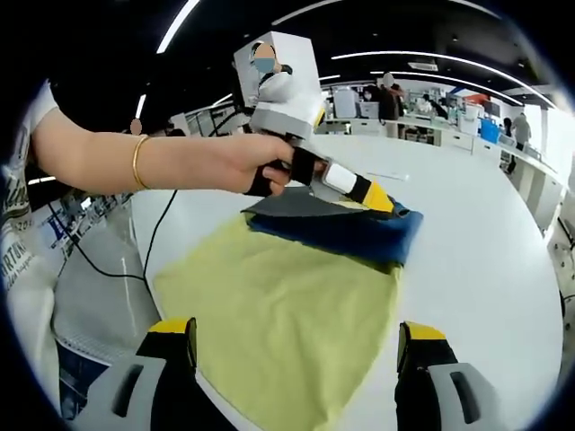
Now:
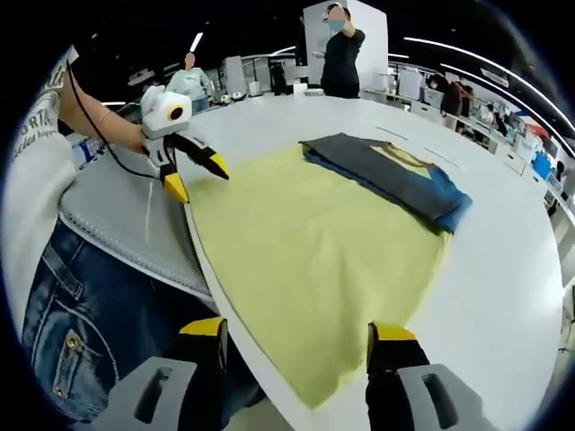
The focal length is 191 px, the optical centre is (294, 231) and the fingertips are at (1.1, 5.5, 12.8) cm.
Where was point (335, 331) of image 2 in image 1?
[302, 392]
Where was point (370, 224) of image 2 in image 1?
[317, 285]
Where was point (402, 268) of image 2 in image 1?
[355, 321]
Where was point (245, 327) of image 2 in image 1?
[229, 402]
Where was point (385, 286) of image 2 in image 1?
[340, 343]
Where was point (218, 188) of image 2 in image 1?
[178, 278]
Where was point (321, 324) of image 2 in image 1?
[289, 388]
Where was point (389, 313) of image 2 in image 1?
[348, 368]
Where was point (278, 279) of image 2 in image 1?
[245, 358]
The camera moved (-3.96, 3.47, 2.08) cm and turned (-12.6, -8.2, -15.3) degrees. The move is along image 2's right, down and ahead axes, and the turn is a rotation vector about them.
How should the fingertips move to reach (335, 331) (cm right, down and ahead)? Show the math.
In image 1: (302, 392)
Lens distortion: too large to triangulate
Depth by eye ≈ 13.4 cm
Right of the camera ≈ 3.2 cm
Down from the camera ≈ 7.9 cm
From the fingertips = (right, down, depth) - fingertips = (3.2, 7.9, 13.4) - (1.1, 5.5, 12.8) = (2.1, 2.4, 0.6) cm
Is that point where the fingertips would close? no
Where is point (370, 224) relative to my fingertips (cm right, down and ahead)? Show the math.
In image 1: (317, 285)
Lens distortion: too large to triangulate
Depth by eye ≈ 21.0 cm
Right of the camera ≈ 8.9 cm
Down from the camera ≈ -0.9 cm
From the fingertips = (right, down, depth) - fingertips = (8.9, -0.9, 21.0) - (1.1, 5.5, 12.8) = (7.8, -6.4, 8.2) cm
Is that point where the fingertips would close? no
